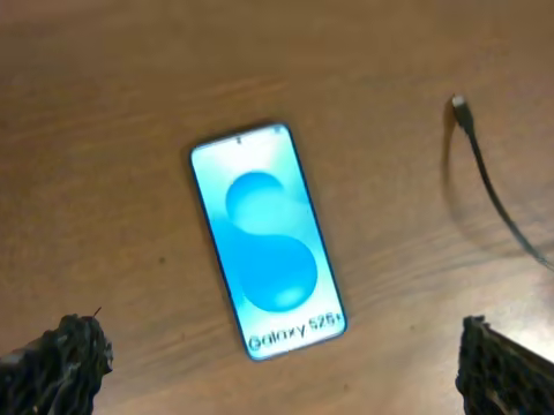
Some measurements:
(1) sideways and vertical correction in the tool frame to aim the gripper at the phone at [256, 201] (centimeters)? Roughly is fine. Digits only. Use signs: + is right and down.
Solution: [-2, 4]
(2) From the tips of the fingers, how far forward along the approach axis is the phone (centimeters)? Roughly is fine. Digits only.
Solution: 17
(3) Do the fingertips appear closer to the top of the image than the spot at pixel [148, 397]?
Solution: yes
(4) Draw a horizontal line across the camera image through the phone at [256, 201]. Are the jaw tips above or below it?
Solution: below
